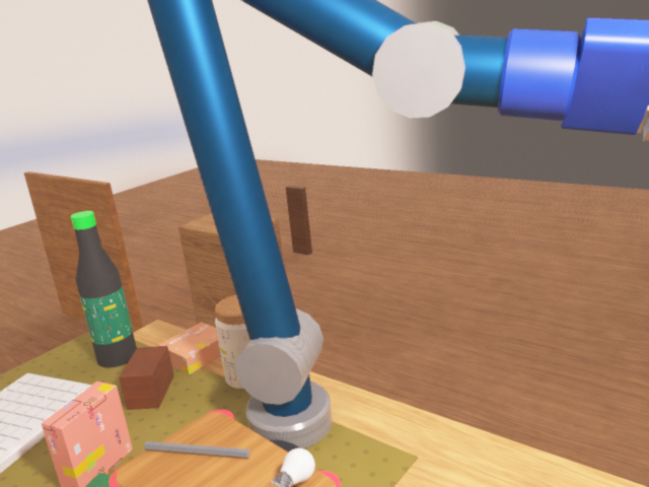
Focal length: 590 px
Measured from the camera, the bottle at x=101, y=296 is 834 mm away.
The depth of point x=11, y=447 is 695 mm.
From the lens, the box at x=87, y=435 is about 628 mm away.
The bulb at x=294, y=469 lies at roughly 390 mm from the camera.
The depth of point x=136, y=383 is 754 mm.
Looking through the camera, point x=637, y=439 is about 1949 mm away.
